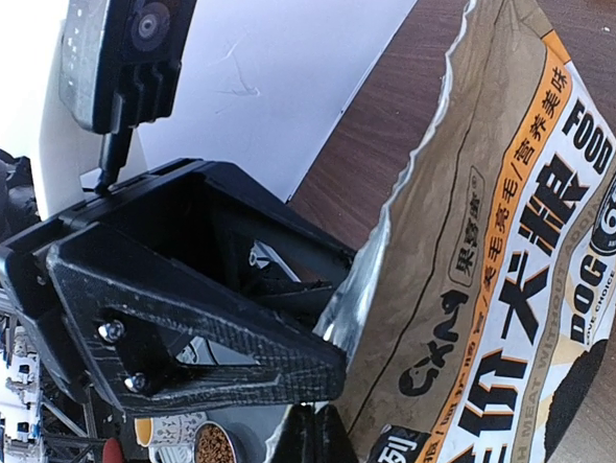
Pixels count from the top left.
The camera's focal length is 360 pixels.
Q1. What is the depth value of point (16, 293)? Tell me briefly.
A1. The camera is separated from point (16, 293) by 7.8 cm.

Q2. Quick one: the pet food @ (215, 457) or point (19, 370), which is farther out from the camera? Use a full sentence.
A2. Between the pet food @ (215, 457) and point (19, 370), the one that lies farther from the camera is point (19, 370).

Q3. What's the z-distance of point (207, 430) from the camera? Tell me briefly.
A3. Point (207, 430) lies at roughly 53.1 cm from the camera.

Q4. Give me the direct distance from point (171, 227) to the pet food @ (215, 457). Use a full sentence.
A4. The distance separating point (171, 227) and the pet food @ (215, 457) is roughly 52.8 cm.

